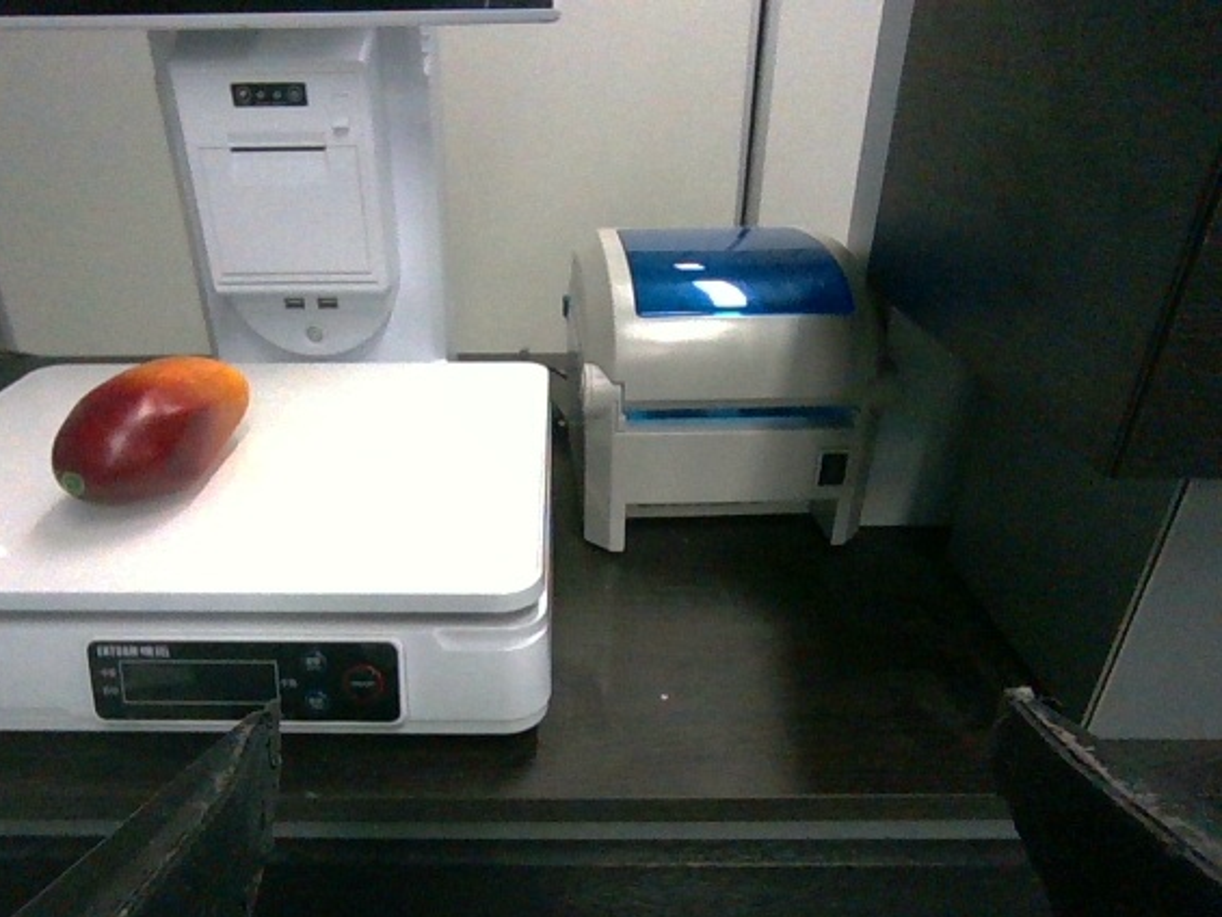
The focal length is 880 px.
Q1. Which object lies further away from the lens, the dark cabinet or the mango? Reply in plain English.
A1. the mango

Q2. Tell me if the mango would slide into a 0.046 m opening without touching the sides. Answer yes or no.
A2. No

